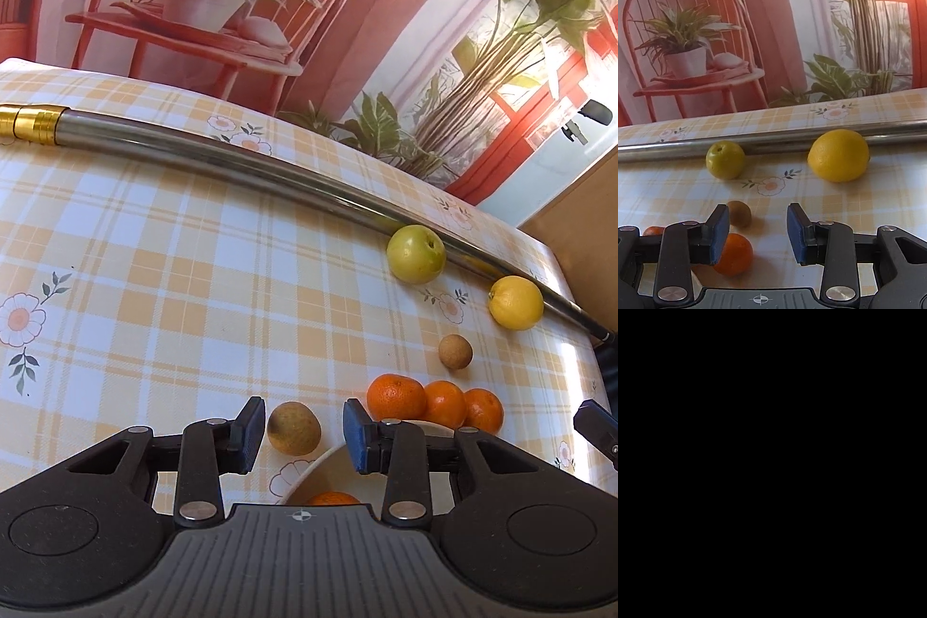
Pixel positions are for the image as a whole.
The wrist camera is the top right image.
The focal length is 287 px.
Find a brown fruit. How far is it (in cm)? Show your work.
Position in the image: (739, 212)
Opposite edges: (738, 201), (742, 229)
Apparent size = √((742 - 738)² + (229 - 201)²) = 28 px
Physical size ≈ 2.8 cm
Distance = focal length · physical size / apparent size = 287 · 2.8 / 28 = 28.7 cm
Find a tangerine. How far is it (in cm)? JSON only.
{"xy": [736, 255], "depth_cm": 21.8}
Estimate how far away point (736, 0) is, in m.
0.653
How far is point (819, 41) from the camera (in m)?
0.665
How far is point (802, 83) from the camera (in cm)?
75.3
